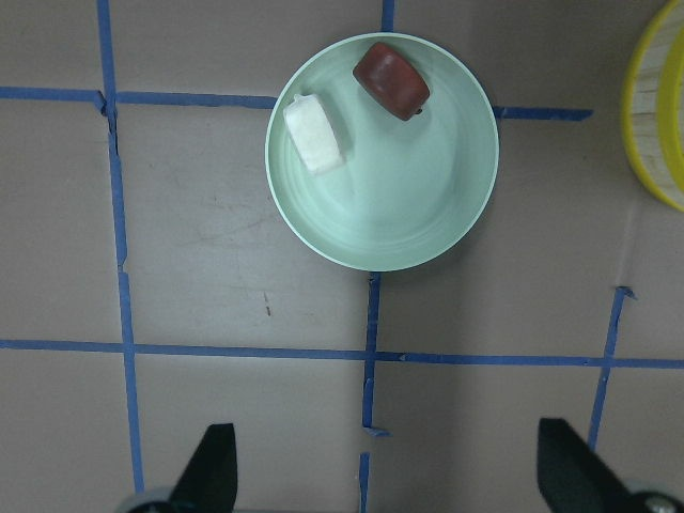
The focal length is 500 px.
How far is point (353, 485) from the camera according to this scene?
1.776 feet

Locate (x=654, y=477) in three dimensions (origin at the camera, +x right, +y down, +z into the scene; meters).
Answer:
(0.334, 0.243, 0.546)

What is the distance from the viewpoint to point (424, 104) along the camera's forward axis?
1.391 ft

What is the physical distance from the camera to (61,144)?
435mm

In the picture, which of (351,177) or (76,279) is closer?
(351,177)

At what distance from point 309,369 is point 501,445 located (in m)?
0.221

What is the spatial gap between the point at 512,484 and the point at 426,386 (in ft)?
0.518

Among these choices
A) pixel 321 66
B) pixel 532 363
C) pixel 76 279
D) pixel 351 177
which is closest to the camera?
pixel 321 66

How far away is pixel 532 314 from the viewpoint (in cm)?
49.0

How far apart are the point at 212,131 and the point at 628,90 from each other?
361mm

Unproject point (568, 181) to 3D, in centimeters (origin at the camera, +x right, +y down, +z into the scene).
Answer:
(19.7, -6.8, 45.3)

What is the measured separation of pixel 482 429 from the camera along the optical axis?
523 millimetres

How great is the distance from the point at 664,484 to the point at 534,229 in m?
0.340

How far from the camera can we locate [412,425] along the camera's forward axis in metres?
0.521

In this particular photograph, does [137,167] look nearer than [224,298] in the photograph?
Yes

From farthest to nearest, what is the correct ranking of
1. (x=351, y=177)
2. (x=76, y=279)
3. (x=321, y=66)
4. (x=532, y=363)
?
(x=532, y=363)
(x=76, y=279)
(x=351, y=177)
(x=321, y=66)

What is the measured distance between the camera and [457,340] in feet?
1.627

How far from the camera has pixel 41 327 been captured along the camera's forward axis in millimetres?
484

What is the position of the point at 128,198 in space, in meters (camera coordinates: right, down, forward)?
(-0.200, -0.052, 0.450)

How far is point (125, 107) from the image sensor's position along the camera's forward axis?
0.429 metres

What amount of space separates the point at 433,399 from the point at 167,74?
1.297 ft

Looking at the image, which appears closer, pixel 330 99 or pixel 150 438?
pixel 330 99

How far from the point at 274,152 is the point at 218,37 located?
10.6 centimetres
